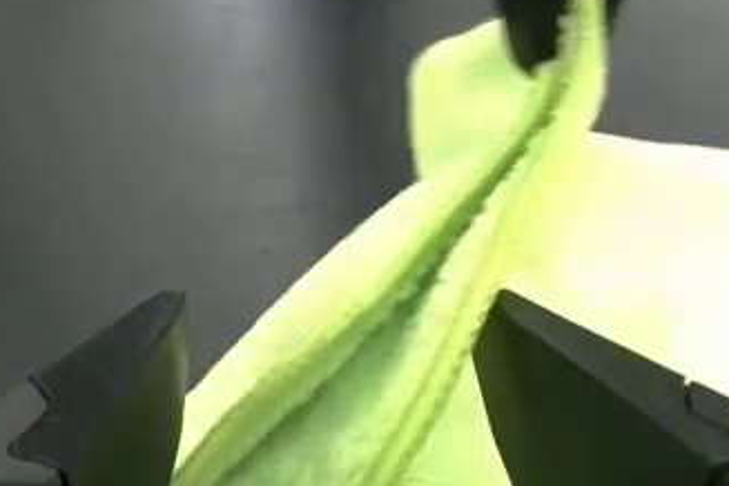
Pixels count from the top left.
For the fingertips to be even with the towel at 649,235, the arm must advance 69mm.
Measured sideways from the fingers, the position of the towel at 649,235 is 87mm right.
